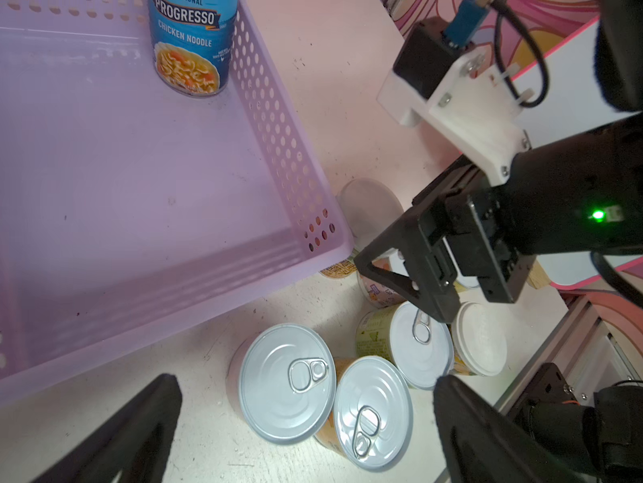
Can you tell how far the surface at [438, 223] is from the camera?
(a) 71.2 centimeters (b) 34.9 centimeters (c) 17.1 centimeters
(c)
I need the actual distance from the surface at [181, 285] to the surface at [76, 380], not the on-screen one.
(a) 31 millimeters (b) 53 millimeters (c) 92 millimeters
(c)
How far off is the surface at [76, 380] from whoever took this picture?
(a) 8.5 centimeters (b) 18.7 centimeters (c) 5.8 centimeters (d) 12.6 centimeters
(b)
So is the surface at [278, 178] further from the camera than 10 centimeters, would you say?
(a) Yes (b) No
(a)
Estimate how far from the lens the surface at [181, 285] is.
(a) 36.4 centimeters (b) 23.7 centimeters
(b)
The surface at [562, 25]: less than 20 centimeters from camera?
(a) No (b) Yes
(a)
